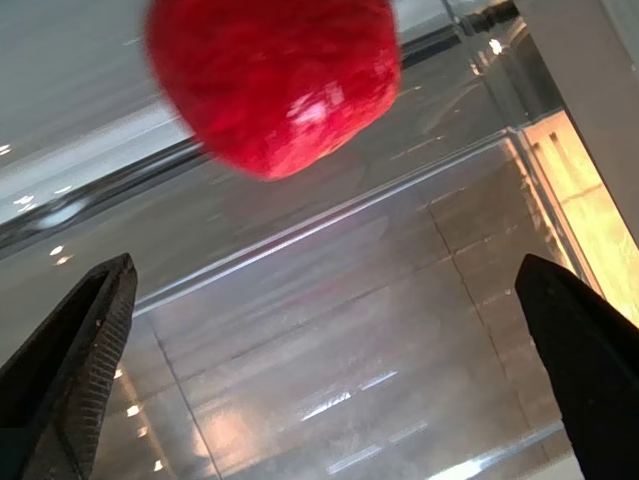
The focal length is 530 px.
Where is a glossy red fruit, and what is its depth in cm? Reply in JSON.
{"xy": [274, 61], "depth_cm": 16.7}
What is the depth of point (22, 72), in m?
0.234
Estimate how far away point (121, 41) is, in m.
0.239
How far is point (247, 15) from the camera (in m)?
0.167
